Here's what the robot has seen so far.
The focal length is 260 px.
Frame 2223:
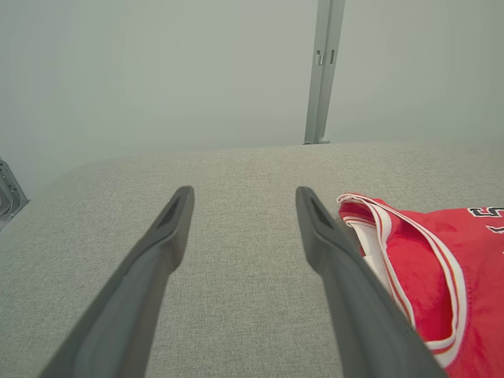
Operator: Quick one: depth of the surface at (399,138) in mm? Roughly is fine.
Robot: ~859 millimeters
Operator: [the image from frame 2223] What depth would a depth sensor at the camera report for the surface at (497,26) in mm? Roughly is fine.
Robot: ~683 millimeters
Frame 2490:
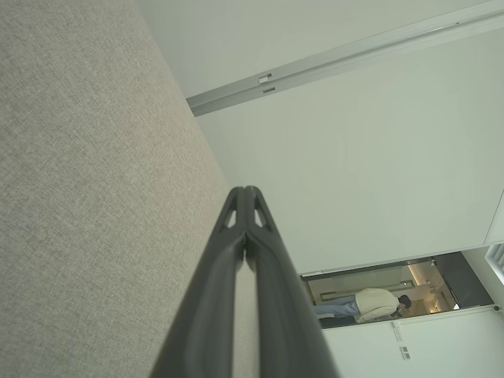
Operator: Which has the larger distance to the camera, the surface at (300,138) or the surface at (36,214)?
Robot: the surface at (300,138)
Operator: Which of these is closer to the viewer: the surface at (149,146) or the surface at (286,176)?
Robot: the surface at (149,146)
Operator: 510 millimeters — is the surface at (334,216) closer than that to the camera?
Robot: nope
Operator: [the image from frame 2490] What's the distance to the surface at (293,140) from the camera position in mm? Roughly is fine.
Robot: ~812 millimeters
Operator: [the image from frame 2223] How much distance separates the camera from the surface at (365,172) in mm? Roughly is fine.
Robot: ~400 millimeters
